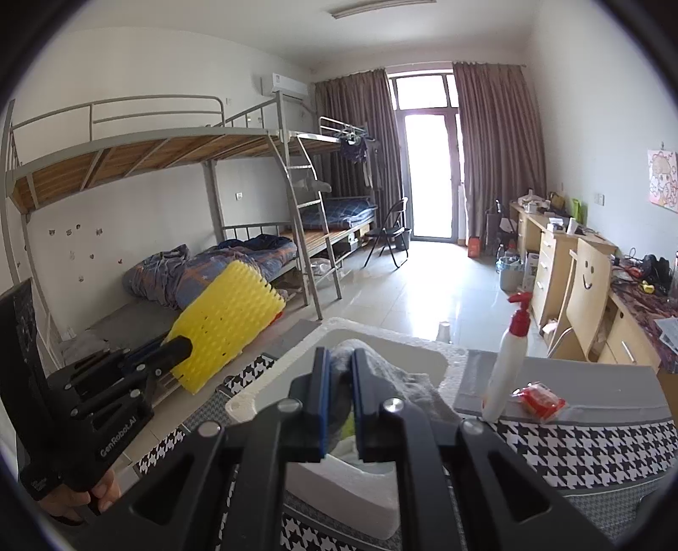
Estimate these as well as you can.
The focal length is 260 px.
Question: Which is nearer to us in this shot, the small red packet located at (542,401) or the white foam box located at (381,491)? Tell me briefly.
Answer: The closer one is the white foam box.

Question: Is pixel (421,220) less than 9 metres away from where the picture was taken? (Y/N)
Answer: Y

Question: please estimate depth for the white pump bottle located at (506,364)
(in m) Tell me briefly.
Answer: The white pump bottle located at (506,364) sits about 0.27 metres away.

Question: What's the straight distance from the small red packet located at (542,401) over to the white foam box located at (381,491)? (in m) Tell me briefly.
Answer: That's roughly 0.33 metres.

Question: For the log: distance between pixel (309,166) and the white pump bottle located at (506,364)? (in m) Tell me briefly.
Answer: Looks like 2.01 metres.

